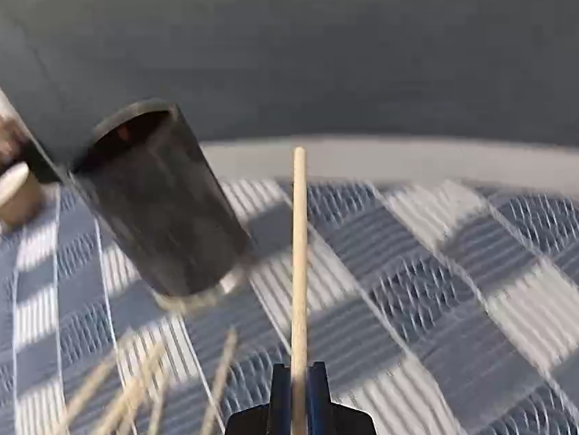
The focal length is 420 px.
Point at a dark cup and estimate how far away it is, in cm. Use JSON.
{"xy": [144, 173], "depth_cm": 27.9}
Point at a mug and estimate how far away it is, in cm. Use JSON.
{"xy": [14, 198], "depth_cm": 57.3}
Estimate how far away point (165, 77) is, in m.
0.476
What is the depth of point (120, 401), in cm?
34.2
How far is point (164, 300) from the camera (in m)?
0.398
